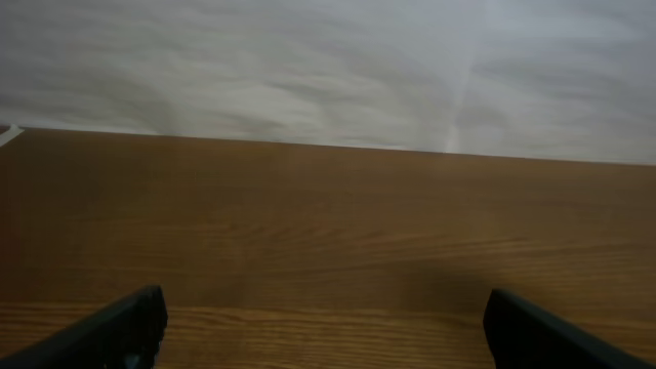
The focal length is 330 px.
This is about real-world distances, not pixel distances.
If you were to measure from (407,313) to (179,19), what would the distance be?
1.822ft

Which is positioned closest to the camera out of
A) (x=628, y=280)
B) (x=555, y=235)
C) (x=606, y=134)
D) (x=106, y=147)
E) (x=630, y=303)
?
(x=630, y=303)

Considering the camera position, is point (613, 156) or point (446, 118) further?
point (613, 156)

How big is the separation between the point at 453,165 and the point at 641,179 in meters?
0.357

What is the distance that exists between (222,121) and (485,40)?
0.488 m

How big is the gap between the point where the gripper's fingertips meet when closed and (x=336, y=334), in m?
0.217

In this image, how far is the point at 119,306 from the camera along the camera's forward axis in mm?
81

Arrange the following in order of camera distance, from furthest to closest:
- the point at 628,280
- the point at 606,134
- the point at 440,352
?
the point at 606,134 → the point at 628,280 → the point at 440,352

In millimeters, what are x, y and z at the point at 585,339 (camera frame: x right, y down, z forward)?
(55, 32, 68)

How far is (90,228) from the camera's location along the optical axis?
0.394 meters

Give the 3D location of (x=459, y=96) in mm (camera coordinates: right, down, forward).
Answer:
(252, -162, 607)

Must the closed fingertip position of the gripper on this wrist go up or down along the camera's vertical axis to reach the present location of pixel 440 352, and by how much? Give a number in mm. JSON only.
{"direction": "down", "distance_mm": 107}

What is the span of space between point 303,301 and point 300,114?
0.393m

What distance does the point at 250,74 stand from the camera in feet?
1.931

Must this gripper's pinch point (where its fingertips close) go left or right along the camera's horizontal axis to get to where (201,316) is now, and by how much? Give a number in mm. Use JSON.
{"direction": "left", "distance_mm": 109}

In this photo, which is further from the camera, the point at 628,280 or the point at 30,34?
the point at 30,34

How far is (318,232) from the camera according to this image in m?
0.412

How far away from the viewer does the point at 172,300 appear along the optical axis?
12.28 inches

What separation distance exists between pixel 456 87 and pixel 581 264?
348 mm

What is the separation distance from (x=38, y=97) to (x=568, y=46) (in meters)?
0.951

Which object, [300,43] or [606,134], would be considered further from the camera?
[606,134]

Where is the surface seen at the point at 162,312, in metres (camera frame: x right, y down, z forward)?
(-0.048, 0.038, 0.099)

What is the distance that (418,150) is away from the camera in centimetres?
66.3

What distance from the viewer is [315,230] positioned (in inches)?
16.37

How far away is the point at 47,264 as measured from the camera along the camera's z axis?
0.340 m

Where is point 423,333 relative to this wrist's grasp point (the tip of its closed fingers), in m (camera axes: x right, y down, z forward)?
(0.091, 0.098, 0.200)

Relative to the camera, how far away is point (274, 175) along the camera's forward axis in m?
0.529
